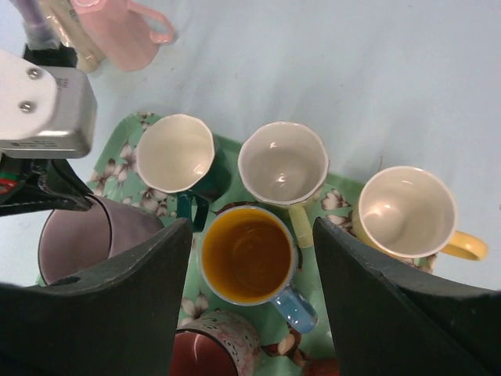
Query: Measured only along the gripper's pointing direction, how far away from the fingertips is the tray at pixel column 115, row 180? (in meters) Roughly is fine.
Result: ~0.21 m
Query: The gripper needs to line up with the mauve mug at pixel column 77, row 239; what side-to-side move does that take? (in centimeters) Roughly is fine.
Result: 17 cm to the left
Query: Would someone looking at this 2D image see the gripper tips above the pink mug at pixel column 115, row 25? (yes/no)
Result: no
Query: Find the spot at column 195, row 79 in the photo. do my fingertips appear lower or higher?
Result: lower
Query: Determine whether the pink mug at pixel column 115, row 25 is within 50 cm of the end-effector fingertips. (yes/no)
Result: yes
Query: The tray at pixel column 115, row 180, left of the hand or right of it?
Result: left
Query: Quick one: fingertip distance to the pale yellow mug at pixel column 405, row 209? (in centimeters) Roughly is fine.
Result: ~26 cm
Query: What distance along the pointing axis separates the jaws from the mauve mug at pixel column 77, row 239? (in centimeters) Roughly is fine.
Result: ~7 cm
